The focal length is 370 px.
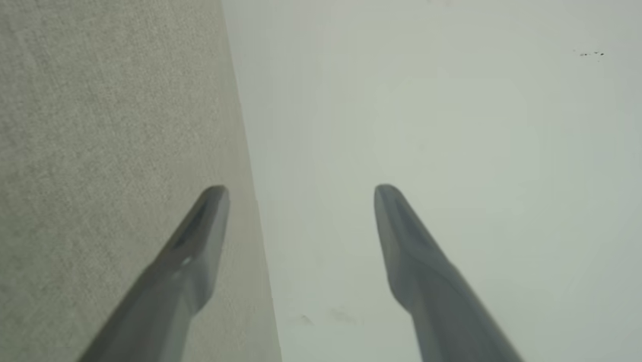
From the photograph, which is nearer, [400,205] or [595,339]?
[400,205]

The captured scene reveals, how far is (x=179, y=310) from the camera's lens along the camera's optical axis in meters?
0.07

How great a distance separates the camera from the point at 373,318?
948 millimetres

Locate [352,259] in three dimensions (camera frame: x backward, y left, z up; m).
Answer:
(-0.848, -0.069, -0.176)

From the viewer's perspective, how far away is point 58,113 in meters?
0.15

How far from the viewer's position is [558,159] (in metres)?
0.67

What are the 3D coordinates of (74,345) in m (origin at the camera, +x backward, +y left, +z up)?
(-0.166, 0.112, -0.075)

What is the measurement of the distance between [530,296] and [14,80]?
0.97 metres

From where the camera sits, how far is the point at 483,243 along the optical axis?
0.79m

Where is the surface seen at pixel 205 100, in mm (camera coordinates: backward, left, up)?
(-288, 91, 63)

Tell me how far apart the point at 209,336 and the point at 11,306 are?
7.06 inches

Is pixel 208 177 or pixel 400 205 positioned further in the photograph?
pixel 208 177

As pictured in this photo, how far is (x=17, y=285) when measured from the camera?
0.453 feet

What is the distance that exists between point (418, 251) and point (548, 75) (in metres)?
0.65

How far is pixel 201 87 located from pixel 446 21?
440 millimetres

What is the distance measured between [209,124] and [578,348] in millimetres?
1047

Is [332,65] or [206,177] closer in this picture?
[206,177]

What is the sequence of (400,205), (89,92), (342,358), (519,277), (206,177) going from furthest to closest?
1. (342,358)
2. (519,277)
3. (206,177)
4. (89,92)
5. (400,205)

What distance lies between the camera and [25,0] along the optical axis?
5.32 inches

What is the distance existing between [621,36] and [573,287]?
1.765 feet

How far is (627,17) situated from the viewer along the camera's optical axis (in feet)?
1.78

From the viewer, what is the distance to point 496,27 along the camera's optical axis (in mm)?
567

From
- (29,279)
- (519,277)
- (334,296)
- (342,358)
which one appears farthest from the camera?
(342,358)
